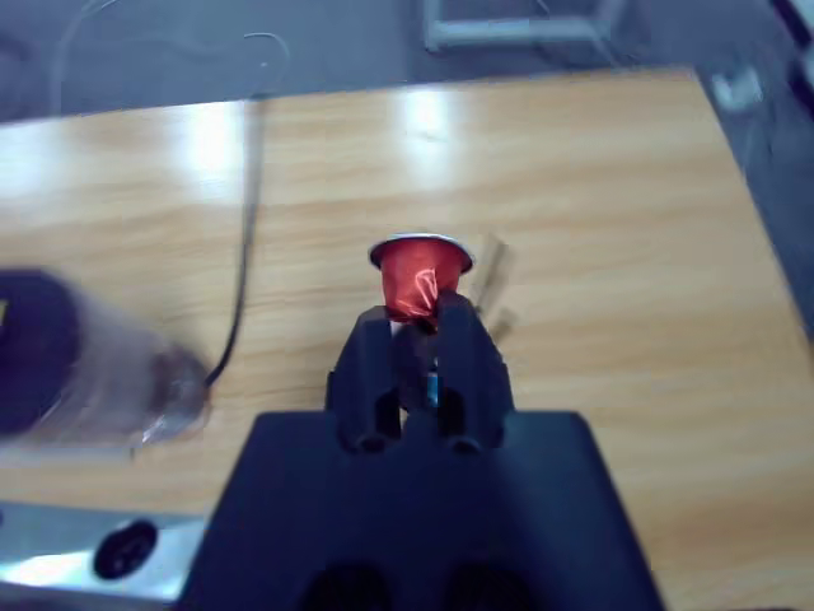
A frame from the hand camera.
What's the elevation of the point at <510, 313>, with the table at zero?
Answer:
Around 0 mm
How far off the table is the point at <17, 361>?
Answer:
Around 172 mm
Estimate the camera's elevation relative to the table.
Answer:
Around 368 mm
